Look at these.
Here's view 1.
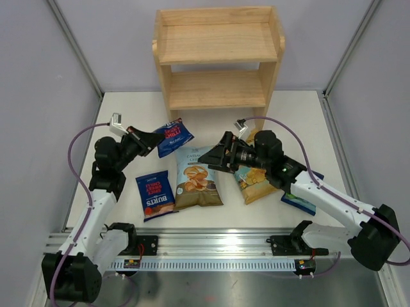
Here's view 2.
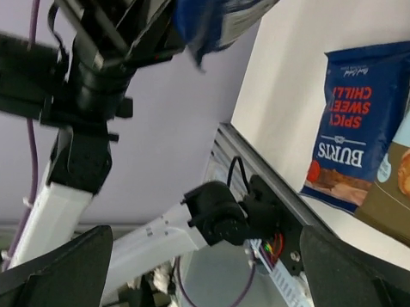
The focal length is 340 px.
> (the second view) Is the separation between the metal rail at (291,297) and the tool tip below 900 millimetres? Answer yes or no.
Yes.
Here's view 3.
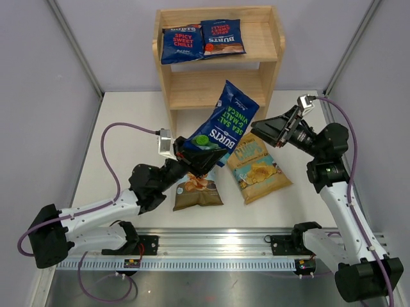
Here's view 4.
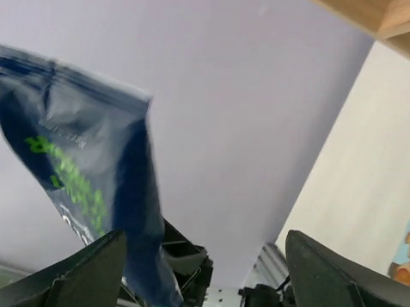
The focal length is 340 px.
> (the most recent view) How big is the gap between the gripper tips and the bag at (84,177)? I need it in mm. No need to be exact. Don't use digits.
Sixty-four millimetres.
